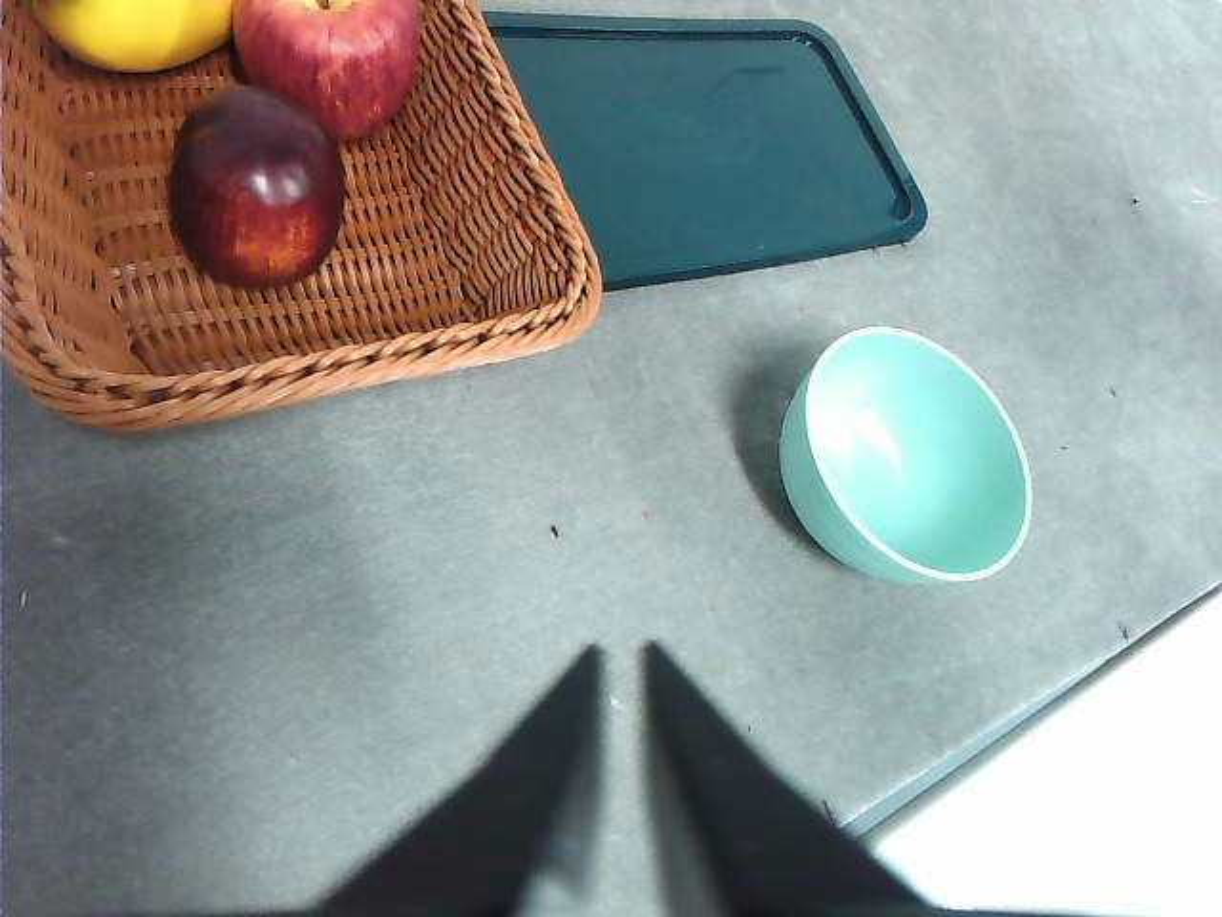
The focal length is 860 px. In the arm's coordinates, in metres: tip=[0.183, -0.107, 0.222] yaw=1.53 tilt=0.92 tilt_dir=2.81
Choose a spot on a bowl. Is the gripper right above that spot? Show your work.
Bowl: at (905, 472)
Where the gripper would land: (413, 829)
Error right in the image ≈ 0.229 m
Error up in the image ≈ 0.175 m
Image right, in the arm's axes = (cos(yaw), sin(yaw)) = (cos(1.53), sin(1.53)) = (0.041, 0.999)
Image up, in the arm's axes = (-sin(yaw), cos(yaw)) = (-0.999, 0.041)
Move = error right × image right + error up × image up = 0.229 × (0.041, 0.999) + 0.175 × (-0.999, 0.041) = (-0.165, 0.236) m
Target = tip + move = (0.183, -0.107) + (-0.165, 0.236) = (0.018, 0.129) m
Distance to move = √((-0.165)² + 0.236²) = 0.288 m
Lined up (within 0.02 m)? 0.288 ≥ 0.02, so no
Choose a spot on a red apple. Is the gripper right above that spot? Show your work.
Red apple: at (340, 58)
Where the gripper would land: (413, 829)
Error right in the image ≈ -0.068 m
Error up in the image ≈ 0.249 m
Image right, in the arm's axes = (cos(yaw), sin(yaw)) = (cos(1.53), sin(1.53)) = (0.041, 0.999)
Image up, in the arm's axes = (-sin(yaw), cos(yaw)) = (-0.999, 0.041)
Move = error right × image right + error up × image up = -0.068 × (0.041, 0.999) + 0.249 × (-0.999, 0.041) = (-0.252, -0.058) m
Target = tip + move = (0.183, -0.107) + (-0.252, -0.058) = (-0.069, -0.165) m
Distance to move = √((-0.252)² + (-0.058)²) = 0.259 m
Lined up (within 0.02 m)? 0.259 ≥ 0.02, so no
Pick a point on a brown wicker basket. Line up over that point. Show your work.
Brown wicker basket: at (461, 266)
Where the gripper would land: (413, 829)
Error right in the image ≈ -0.010 m, ignoring height (the point only appears right of the landing spot because of the viewpoint)
Error up in the image ≈ 0.219 m
Image right, in the arm's axes = (cos(yaw), sin(yaw)) = (cos(1.53), sin(1.53)) = (0.041, 0.999)
Image up, in the arm's axes = (-sin(yaw), cos(yaw)) = (-0.999, 0.041)
Move = error right × image right + error up × image up = -0.010 × (0.041, 0.999) + 0.219 × (-0.999, 0.041) = (-0.219, -0.001) m
Target = tip + move = (0.183, -0.107) + (-0.219, -0.001) = (-0.036, -0.108) m
Distance to move = √((-0.219)² + (-0.001)²) = 0.219 m
Lined up before moving (within 0.02 m)? 0.219 ≥ 0.02, so no
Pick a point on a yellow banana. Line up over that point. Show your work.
Yellow banana: at (138, 37)
Where the gripper would land: (413, 829)
Error right in the image ≈ -0.136 m
Error up in the image ≈ 0.249 m
Image right, in the arm's axes = (cos(yaw), sin(yaw)) = (cos(1.53), sin(1.53)) = (0.041, 0.999)
Image up, in the arm's axes = (-sin(yaw), cos(yaw)) = (-0.999, 0.041)
Move = error right × image right + error up × image up = -0.136 × (0.041, 0.999) + 0.249 × (-0.999, 0.041) = (-0.254, -0.126) m
Target = tip + move = (0.183, -0.107) + (-0.254, -0.126) = (-0.071, -0.233) m
Distance to move = √((-0.254)² + (-0.126)²) = 0.284 m
Lined up before moving (within 0.02 m)? 0.284 ≥ 0.02, so no
